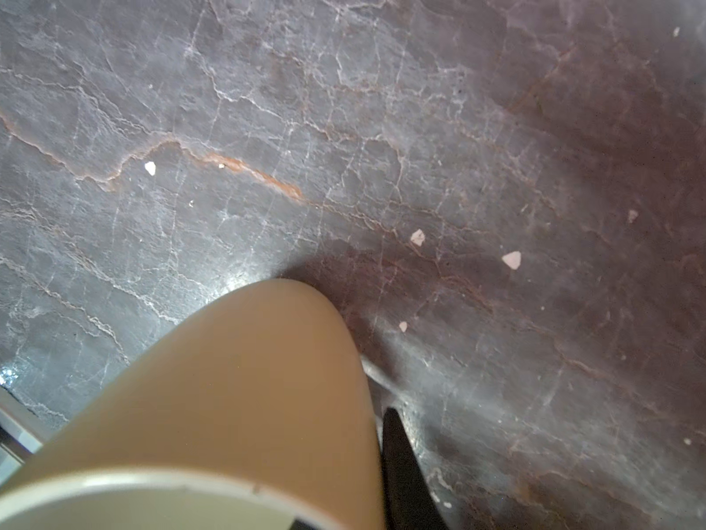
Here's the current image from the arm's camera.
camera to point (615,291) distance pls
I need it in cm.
14.4 cm.
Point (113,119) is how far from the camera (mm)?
159 mm.
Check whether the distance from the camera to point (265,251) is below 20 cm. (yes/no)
Yes.
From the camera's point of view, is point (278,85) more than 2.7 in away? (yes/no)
Yes.
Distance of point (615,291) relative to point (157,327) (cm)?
24.1 cm.
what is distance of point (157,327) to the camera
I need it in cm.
16.8 cm.
